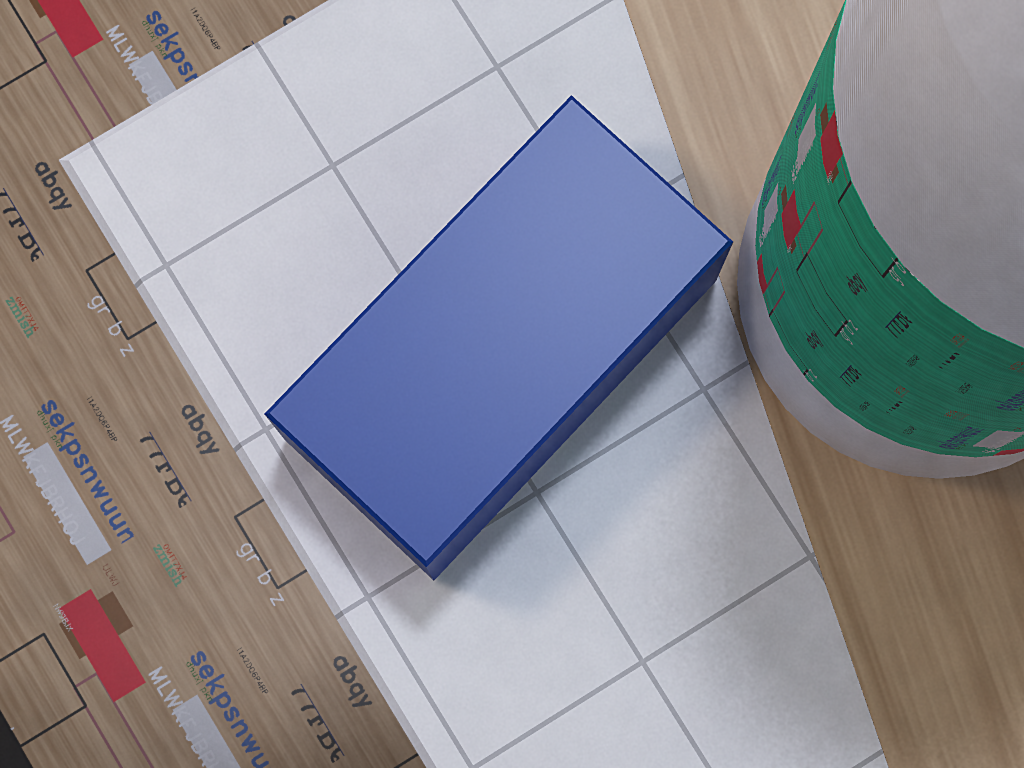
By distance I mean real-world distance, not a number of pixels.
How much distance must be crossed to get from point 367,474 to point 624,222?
7.4cm

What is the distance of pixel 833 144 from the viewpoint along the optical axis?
0.355 m

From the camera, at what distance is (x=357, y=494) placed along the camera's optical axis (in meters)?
0.454

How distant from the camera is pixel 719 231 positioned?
463 mm

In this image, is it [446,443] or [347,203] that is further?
[347,203]

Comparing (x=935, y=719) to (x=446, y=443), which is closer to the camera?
(x=446, y=443)

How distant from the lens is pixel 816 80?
37.6cm

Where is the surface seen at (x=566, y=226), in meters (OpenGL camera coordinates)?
(0.011, 0.032, -0.463)

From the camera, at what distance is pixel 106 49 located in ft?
4.286

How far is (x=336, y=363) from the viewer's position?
0.459 meters

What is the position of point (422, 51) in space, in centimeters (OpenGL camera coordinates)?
(-2.0, 7.6, -51.3)

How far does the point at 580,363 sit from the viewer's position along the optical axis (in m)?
0.458

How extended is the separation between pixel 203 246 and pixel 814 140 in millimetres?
179

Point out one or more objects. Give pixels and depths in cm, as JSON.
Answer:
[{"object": "block", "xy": [501, 337], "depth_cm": 45.9}]

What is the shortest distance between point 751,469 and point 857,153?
168 mm

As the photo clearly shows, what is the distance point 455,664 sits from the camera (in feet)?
1.615

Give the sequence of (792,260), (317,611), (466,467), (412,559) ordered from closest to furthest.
(792,260)
(466,467)
(412,559)
(317,611)

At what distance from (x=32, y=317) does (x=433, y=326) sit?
2.830ft
